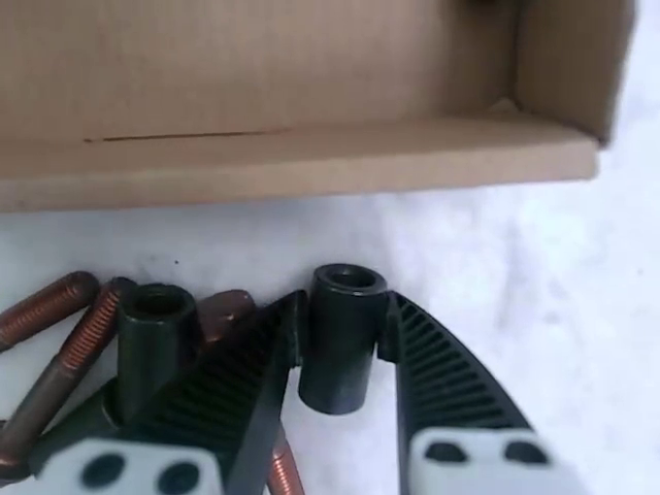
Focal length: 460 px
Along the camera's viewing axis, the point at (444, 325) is 0.118 metres out.
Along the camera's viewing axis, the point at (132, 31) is 0.103 metres out.
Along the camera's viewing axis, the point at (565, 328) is 0.115 metres out.
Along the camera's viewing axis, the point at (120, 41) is 0.104 metres out.
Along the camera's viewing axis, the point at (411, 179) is 0.066 metres out.
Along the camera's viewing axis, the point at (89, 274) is 0.119 metres out.
